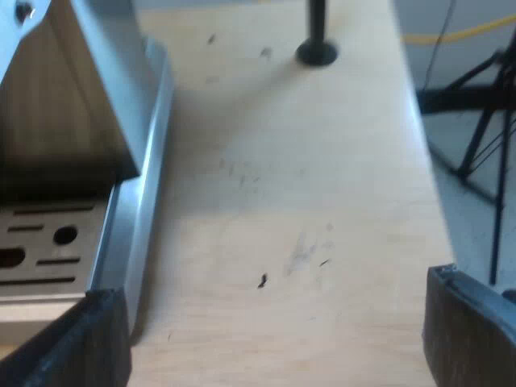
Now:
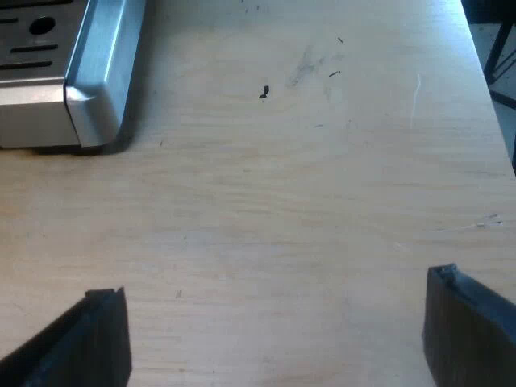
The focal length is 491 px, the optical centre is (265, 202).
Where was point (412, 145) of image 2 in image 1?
[396, 342]
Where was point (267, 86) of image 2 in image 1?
[265, 274]
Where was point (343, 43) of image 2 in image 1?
[331, 230]
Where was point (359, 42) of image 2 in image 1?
[346, 229]
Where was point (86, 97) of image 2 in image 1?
hidden
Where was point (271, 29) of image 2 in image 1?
[267, 213]
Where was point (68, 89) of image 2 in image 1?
hidden
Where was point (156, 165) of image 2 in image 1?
[165, 361]
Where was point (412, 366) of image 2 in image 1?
out of view
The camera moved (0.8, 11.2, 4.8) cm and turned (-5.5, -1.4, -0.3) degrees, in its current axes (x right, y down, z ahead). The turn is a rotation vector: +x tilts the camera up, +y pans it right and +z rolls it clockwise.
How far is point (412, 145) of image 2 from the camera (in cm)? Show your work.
In image 1: (396, 342)
Lens distortion: small
Corrected for the turn = (396, 342) rotated by (5.5, 1.4, 0.3) degrees = (405, 294)
Parallax in y = 294 − 145 = 149 px
Pixels from centre = 294 − 202 = 92 px
Depth = (focal length × move down − pixels from centre × move ahead) ÷ parallax = (491 × 11.2 − 92 × 4.8) ÷ 149 = (5499.2 − 441.6) ÷ 149 = 5057.6 ÷ 149 = 33.9 cm
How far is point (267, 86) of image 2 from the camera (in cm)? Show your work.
In image 1: (265, 274)
Lens distortion: small
Corrected for the turn = (265, 274) rotated by (5.5, 1.4, 0.3) degrees = (277, 226)
Parallax in y = 226 − 86 = 140 px
Pixels from centre = 226 − 202 = 24 px
Depth = (focal length × move down − pixels from centre × move ahead) ÷ parallax = (491 × 11.2 − 24 × 4.8) ÷ 140 = (5499.2 − 115.2) ÷ 140 = 5384 ÷ 140 = 38.5 cm
